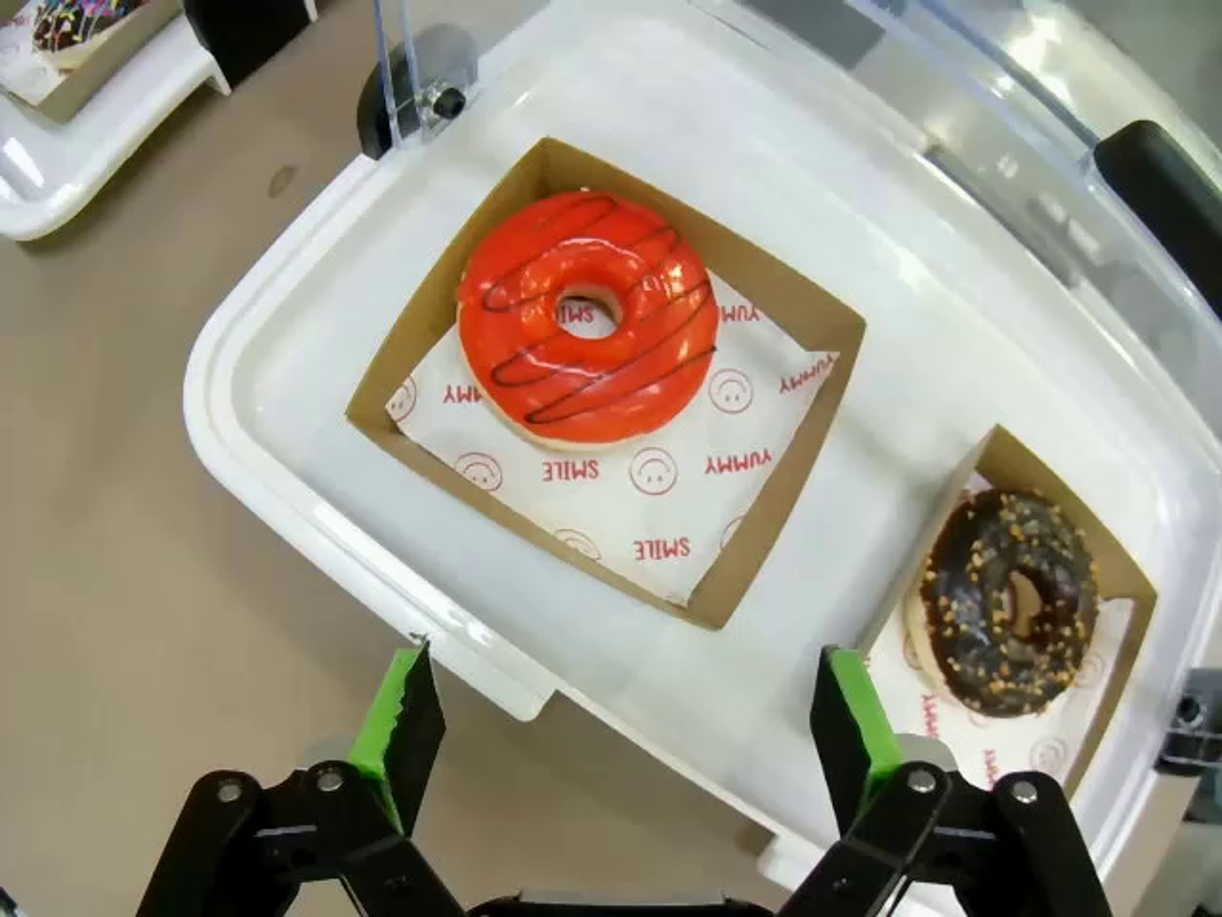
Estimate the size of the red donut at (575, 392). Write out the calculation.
Actual span ~ 8.7 cm
Opposite edges: (467, 359), (708, 278)
Apparent span = sqrt((708 - 467)**2 + (359 - 278)**2) = 254 px
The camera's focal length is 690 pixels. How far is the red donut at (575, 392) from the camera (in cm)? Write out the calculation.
Distance = focal length * actual span / apparent span = 690 * 8.7 / 254 = 23.6 cm
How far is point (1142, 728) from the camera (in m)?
0.249
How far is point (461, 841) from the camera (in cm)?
22.8
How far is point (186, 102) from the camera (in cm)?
25.9
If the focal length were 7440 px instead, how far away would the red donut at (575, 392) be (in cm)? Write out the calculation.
Distance = focal length * actual span / apparent span = 7440 * 8.7 / 254 = 254.8 cm
